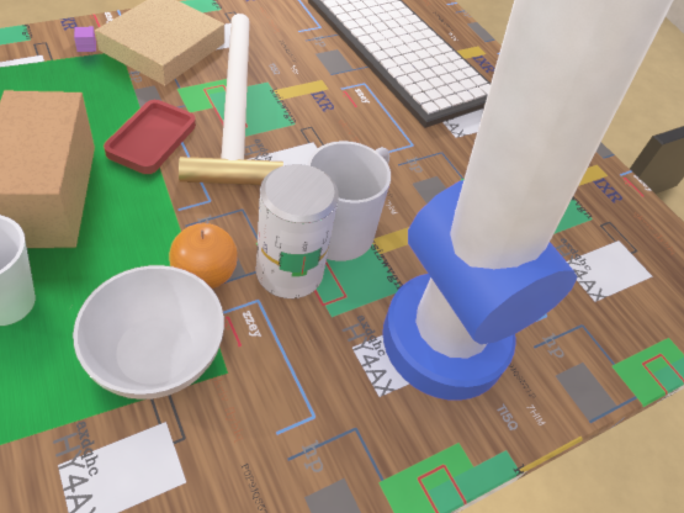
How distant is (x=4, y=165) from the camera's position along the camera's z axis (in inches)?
21.31

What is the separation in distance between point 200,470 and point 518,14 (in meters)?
0.40

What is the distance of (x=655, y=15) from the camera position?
0.27m

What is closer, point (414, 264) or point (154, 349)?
point (154, 349)

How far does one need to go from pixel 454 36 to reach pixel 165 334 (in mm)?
616

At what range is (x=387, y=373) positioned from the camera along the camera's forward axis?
0.56 meters

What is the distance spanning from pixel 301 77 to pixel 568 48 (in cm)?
55.6

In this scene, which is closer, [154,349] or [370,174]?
[154,349]

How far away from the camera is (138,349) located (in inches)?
21.17

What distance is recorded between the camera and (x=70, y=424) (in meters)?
0.50

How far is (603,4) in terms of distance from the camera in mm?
258

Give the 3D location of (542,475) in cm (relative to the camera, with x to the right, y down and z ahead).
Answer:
(42.0, 45.8, 134.8)

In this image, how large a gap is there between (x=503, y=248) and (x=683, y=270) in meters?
0.38

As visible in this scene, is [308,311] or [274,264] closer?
[274,264]

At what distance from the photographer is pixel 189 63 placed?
769mm

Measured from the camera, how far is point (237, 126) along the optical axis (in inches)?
27.11

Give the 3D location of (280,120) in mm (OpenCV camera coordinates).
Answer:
(-75, -165, 741)
